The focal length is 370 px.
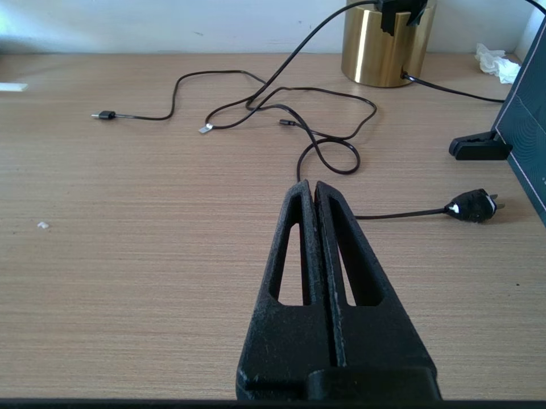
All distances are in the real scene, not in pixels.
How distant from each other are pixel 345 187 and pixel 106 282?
0.260 meters

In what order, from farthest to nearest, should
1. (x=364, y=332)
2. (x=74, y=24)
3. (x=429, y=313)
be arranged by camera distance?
1. (x=74, y=24)
2. (x=429, y=313)
3. (x=364, y=332)

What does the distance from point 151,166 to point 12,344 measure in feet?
0.728

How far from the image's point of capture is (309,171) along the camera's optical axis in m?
0.423

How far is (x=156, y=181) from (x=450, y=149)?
35.0 cm

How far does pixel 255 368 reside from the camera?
0.224 ft

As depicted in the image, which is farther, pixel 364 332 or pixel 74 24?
pixel 74 24

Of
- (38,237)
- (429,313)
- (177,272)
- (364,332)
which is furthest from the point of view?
(38,237)

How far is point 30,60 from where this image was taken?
637 millimetres

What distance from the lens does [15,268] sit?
0.345 meters

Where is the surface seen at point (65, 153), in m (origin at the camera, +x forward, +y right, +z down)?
(0.460, -0.258, -0.063)

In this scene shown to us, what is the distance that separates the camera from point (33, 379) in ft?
0.902

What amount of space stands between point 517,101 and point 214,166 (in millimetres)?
362

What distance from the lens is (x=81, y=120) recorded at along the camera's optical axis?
20.00 inches

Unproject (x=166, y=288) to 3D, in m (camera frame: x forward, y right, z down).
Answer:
(0.324, -0.093, 0.074)

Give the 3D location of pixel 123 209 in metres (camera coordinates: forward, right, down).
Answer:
(0.392, -0.159, 0.006)

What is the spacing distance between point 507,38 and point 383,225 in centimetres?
47.0

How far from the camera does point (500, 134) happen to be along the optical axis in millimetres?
449

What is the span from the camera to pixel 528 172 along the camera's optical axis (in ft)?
1.298

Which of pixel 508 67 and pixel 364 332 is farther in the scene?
pixel 508 67

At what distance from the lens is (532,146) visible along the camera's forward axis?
38.8cm

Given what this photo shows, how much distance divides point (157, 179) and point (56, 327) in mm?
183

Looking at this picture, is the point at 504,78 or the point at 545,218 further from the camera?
the point at 504,78
